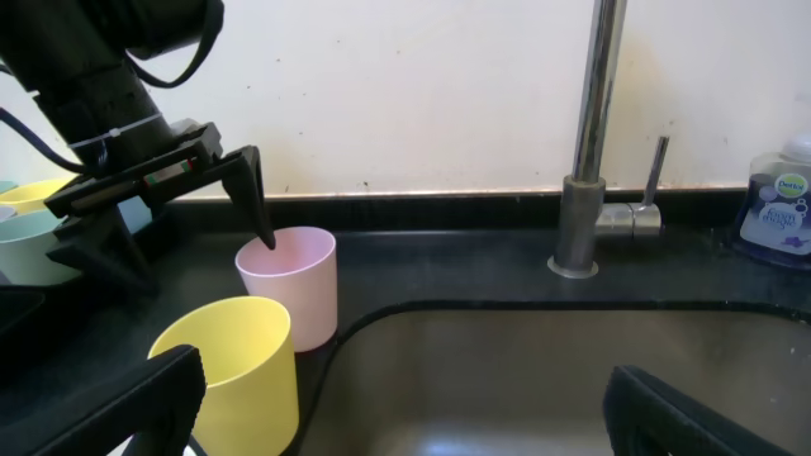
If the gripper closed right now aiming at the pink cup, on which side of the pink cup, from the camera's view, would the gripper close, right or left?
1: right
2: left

1: right

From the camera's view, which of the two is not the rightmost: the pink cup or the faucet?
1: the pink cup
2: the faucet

1: the pink cup

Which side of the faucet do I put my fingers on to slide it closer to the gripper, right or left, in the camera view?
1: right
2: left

1: right

